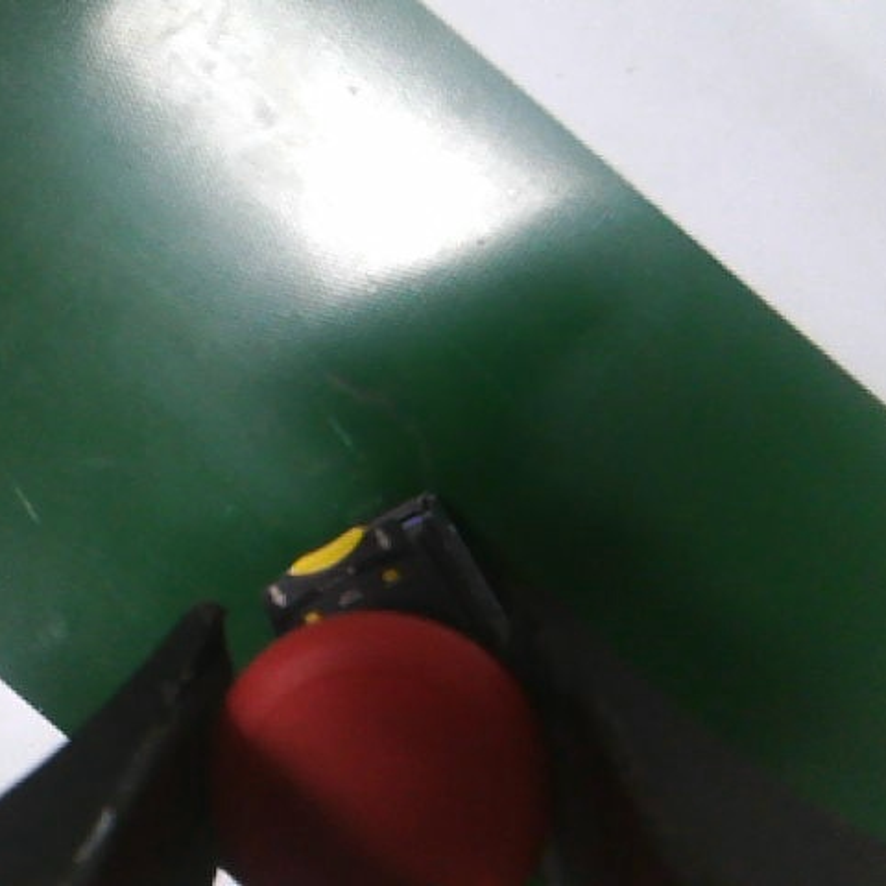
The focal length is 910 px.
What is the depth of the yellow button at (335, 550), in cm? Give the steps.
Actual size ≈ 1.2 cm
Endpoints: (292, 575), (364, 535)
Size in pixels = √((364 − 292)² + (575 − 535)²) = 82 px
Depth = focal length × actual size ÷ size in pixels = 910 × 1.2 ÷ 82 = 13.3 cm
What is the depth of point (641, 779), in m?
0.073
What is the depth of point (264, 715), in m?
0.092
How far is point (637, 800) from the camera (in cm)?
7.0
